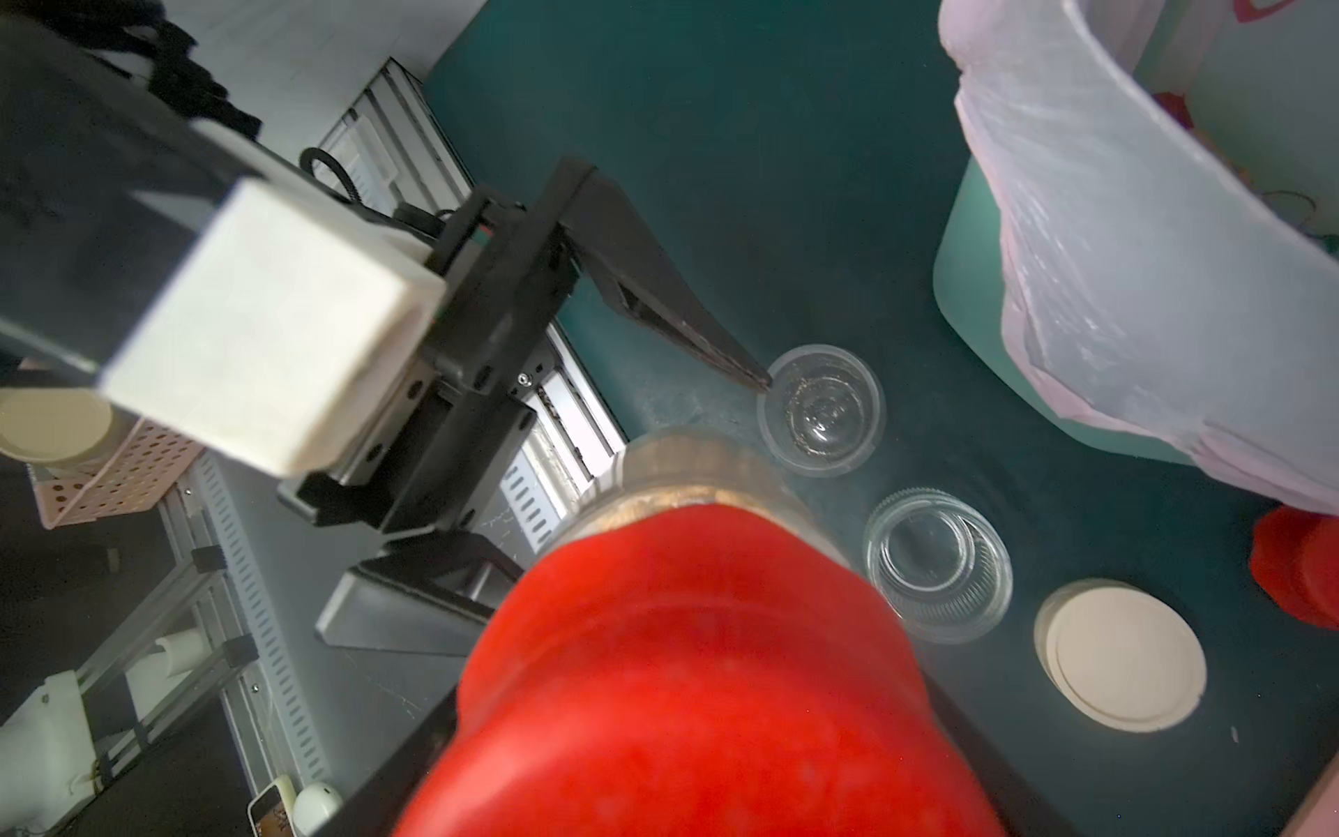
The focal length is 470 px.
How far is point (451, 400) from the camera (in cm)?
13.1
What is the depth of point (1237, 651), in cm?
28.2
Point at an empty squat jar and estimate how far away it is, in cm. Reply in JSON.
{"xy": [939, 566], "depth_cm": 33.5}
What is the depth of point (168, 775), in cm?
54.5
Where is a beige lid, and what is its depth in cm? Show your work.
Pixel: (1121, 657)
Opposite edges: (1085, 715), (1153, 597)
Apparent size = √((1153 − 1085)² + (715 − 597)²) = 136 px
True size ≈ 7.9 cm
Depth = focal length × true size / apparent size = 470 × 7.9 / 136 = 27.3 cm
